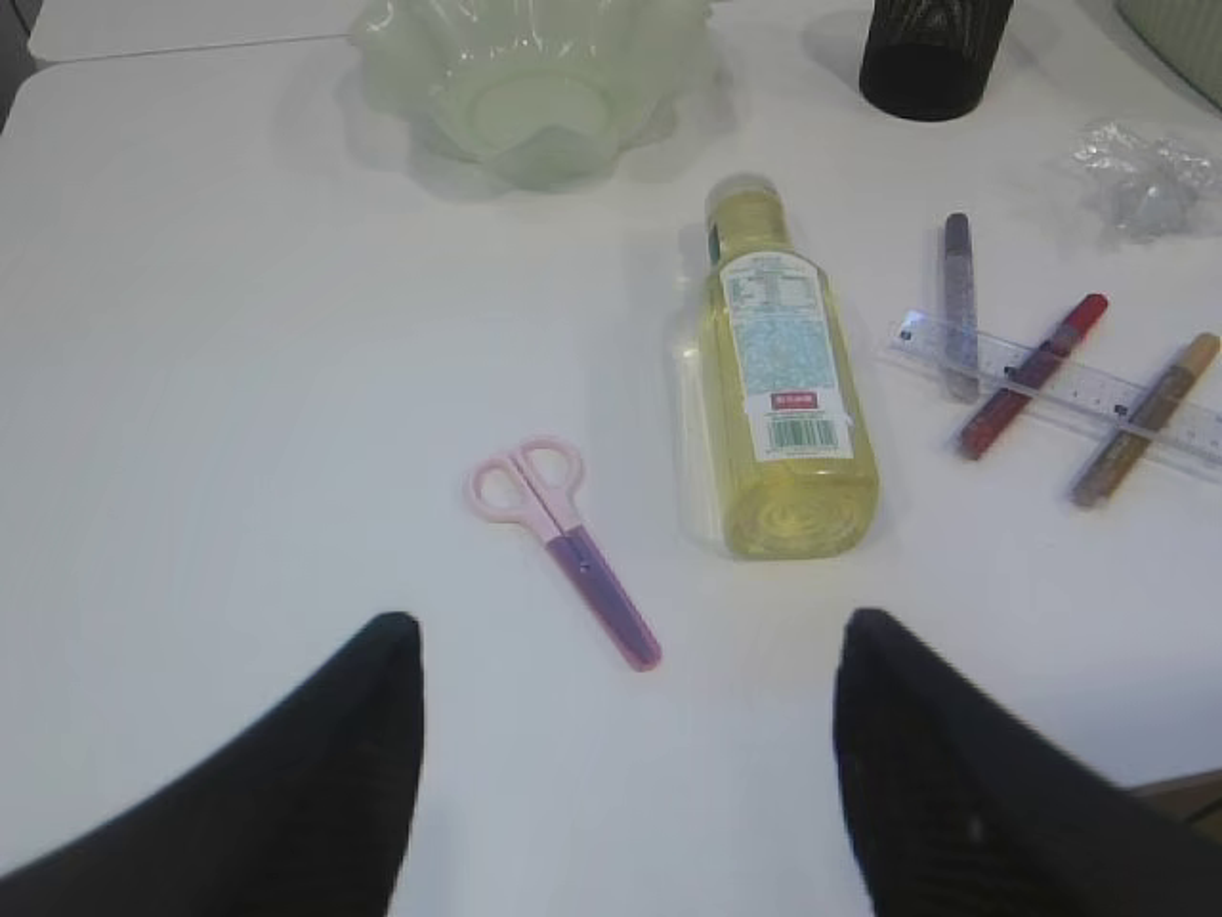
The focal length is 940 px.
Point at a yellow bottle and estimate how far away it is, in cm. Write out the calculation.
Location: (781, 373)
Opposite edges: (705, 377), (846, 357)
Size in pixels = √((846 − 705)² + (377 − 357)²) = 142 px
True size ≈ 6.0 cm
Depth = focal length × true size ÷ size in pixels = 940 × 6.0 ÷ 142 = 39.7 cm
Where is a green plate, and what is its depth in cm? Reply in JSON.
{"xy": [526, 79], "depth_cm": 63.1}
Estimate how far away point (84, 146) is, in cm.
59.1
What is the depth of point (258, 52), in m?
0.66
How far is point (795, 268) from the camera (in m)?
0.42
